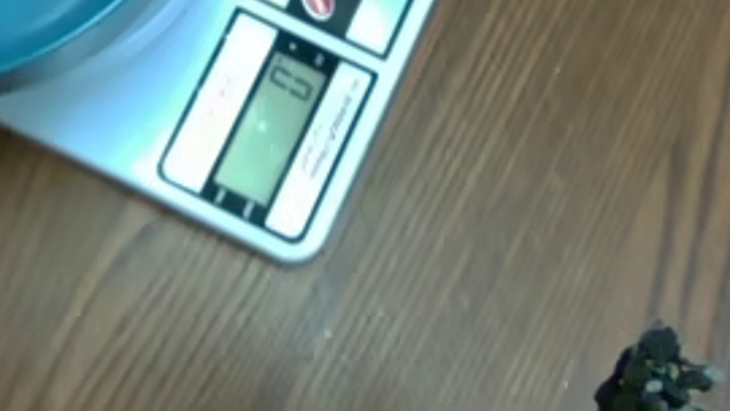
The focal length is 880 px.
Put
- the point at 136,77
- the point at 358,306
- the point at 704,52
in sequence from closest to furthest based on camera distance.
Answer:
the point at 136,77 < the point at 358,306 < the point at 704,52

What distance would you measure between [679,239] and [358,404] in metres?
0.126

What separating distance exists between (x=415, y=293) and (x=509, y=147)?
0.209ft

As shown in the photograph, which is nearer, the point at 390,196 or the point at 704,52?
the point at 390,196

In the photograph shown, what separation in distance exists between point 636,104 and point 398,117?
86 millimetres

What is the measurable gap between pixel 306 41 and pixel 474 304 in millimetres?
108

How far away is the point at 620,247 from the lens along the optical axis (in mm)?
333

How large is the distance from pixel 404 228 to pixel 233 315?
6.8 centimetres

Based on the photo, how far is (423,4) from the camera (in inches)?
12.72

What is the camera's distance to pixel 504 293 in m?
0.324

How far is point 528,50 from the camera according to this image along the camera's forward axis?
34.1cm

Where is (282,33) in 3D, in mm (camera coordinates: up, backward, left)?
(61, -309, 29)

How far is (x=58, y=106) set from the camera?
29.2 cm

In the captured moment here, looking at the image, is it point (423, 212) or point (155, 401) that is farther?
point (423, 212)

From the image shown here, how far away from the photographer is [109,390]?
30.1 centimetres

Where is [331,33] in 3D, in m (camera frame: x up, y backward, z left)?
(0.061, -0.313, 0.012)

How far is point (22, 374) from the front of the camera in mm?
298

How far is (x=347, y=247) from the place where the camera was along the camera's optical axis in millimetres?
320

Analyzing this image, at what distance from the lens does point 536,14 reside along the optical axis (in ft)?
1.127

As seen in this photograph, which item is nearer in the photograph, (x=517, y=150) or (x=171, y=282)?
(x=171, y=282)

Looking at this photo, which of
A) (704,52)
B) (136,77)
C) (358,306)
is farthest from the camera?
(704,52)

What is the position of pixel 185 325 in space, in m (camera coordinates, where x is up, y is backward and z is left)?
(-0.042, -0.308, 0.063)

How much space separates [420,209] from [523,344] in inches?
2.23
